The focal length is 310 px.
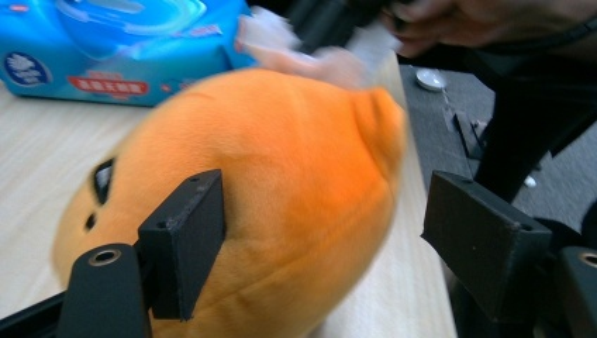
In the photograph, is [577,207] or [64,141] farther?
[577,207]

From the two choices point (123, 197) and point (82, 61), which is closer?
point (123, 197)

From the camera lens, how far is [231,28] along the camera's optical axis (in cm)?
24.8

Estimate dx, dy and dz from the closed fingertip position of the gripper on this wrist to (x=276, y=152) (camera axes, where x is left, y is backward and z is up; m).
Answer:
(0.013, -0.005, 0.001)

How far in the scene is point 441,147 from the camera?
127.5 centimetres

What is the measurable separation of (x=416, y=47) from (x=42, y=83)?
28.9 cm

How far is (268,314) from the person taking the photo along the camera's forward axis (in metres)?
0.11

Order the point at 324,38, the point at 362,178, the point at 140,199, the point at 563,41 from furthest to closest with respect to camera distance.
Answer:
the point at 563,41, the point at 324,38, the point at 362,178, the point at 140,199

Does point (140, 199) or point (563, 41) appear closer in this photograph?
point (140, 199)

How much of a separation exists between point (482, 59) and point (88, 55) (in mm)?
353

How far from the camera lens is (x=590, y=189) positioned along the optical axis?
3.932 ft

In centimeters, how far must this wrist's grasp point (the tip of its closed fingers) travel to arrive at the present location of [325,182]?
1.3

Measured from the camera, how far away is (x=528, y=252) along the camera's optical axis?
0.07 metres

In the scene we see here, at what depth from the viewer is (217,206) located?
0.09 metres

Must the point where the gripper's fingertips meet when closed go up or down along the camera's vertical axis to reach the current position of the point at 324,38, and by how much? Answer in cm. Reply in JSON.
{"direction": "up", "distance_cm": 5.5}

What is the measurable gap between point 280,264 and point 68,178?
18.6 cm

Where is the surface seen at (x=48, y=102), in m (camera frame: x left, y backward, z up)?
(0.214, -0.260, 0.058)

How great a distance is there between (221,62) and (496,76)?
26.2 centimetres

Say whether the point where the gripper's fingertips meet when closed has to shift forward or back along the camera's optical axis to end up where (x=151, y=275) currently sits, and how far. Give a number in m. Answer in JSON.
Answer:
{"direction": "back", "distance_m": 0.045}

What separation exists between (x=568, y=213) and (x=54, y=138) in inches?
58.12

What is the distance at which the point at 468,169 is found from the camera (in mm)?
1203

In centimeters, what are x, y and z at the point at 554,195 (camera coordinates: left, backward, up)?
(-97.7, -115.9, -9.9)

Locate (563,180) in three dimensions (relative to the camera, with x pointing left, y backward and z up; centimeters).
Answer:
(-106.0, -121.1, -4.7)

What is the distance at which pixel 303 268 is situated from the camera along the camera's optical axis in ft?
0.36

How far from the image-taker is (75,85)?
0.24 m

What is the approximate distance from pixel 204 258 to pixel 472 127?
1.54 m

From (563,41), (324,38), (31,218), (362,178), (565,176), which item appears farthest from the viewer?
(565,176)
